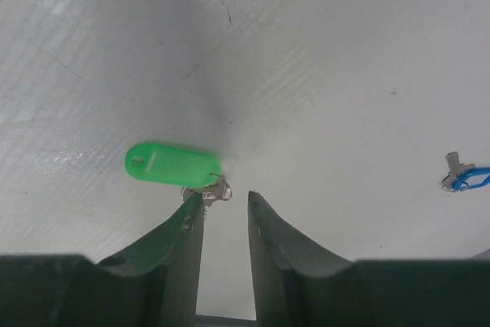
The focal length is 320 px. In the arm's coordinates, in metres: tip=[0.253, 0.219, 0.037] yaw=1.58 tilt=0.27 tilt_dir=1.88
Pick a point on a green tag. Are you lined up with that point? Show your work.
Green tag: at (159, 163)
Where the gripper would land: (214, 165)
Error right in the picture ≈ -0.026 m
Error up in the picture ≈ 0.010 m
Picture right, in the arm's axes = (cos(yaw), sin(yaw)) = (cos(1.58), sin(1.58)) = (-0.009, 1.000)
Picture up, in the arm's axes = (-sin(yaw), cos(yaw)) = (-1.000, -0.009)
Move = error right × picture right + error up × picture up = -0.026 × (-0.009, 1.000) + 0.010 × (-1.000, -0.009) = (-0.010, -0.026) m
Goal = tip + move = (0.253, 0.219) + (-0.010, -0.026) = (0.243, 0.193) m
Length of the move = √((-0.010)² + (-0.026)²) = 0.028 m
Lined up (within 0.02 m)? 0.028 ≥ 0.02, so no
